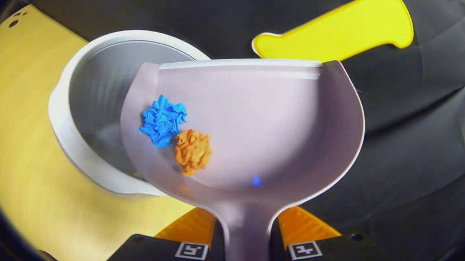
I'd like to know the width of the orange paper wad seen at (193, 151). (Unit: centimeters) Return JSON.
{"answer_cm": 3.2}

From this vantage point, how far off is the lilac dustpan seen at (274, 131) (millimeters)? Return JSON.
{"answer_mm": 163}

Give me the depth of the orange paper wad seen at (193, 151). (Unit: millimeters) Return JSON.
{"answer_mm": 146}

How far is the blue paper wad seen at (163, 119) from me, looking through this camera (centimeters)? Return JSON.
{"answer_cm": 15.4}

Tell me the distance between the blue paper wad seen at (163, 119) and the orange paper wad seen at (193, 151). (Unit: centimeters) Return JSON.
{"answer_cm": 4.4}

